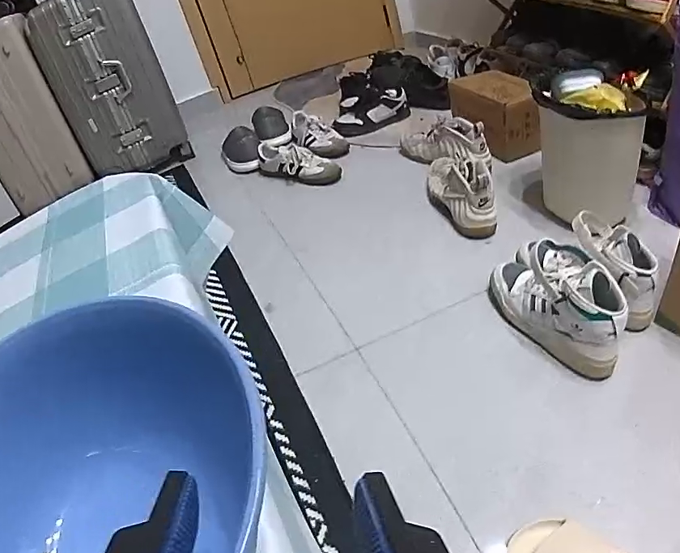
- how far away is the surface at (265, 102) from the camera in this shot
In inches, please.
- The surface at (265, 102) sits about 89.9 in away.
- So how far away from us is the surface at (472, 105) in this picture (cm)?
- Roughly 145.7 cm from the viewpoint.
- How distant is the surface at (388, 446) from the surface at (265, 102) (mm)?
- Around 1912 mm.
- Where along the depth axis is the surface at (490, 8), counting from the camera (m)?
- It's roughly 1.931 m from the lens.
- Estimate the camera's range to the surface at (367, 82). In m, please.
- Looks like 1.911 m.
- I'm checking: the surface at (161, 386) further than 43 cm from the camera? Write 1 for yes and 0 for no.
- 0
